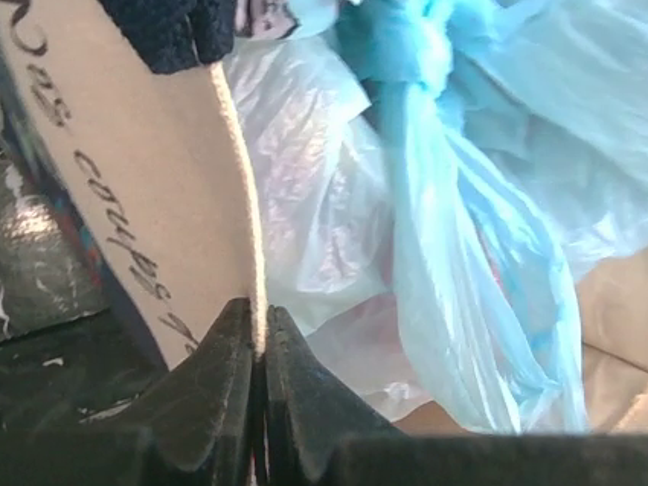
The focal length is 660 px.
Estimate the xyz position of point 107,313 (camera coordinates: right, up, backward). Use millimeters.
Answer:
(-134, -43, -397)

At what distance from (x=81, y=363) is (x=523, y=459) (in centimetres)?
40.0

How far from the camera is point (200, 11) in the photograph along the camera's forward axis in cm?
11.2

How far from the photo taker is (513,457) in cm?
3.4

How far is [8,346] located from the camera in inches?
14.64

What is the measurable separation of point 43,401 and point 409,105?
30.9 centimetres

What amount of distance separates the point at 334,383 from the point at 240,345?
23mm

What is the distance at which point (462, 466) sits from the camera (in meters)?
0.034

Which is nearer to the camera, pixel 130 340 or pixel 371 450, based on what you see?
pixel 371 450

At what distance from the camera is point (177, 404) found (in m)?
0.086

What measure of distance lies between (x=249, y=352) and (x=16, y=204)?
11.61 inches

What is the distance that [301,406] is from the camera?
0.087m

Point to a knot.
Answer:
(409, 37)

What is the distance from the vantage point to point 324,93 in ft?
0.599

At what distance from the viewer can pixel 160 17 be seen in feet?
0.364

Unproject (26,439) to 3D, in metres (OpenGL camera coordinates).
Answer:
(-0.015, -0.010, -0.033)
